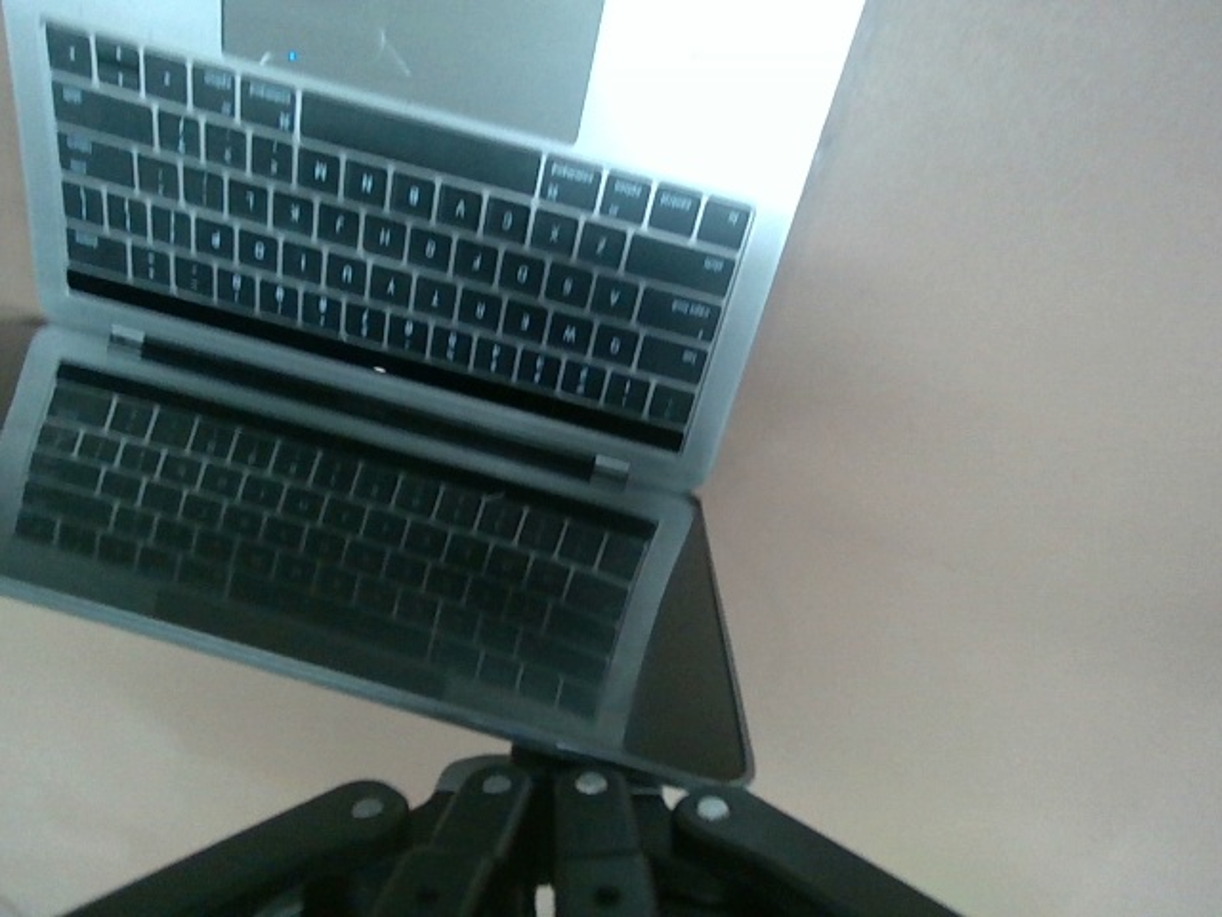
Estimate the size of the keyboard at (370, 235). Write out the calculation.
True size ≈ 26.9 cm
Edges: (60, 151), (718, 329)
Size in pixels = sqrt((718 - 60)^2 + (329 - 151)^2) = 682 px
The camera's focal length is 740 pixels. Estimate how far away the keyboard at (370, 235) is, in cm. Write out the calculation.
Depth = focal length * true size / size in pixels = 740 * 26.9 / 682 = 29.2 cm
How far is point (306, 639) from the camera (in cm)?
19.1
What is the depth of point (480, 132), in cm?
26.7
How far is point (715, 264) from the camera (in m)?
0.276
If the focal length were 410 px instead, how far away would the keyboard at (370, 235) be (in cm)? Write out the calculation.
Depth = focal length * true size / size in pixels = 410 * 26.9 / 682 = 16.2 cm
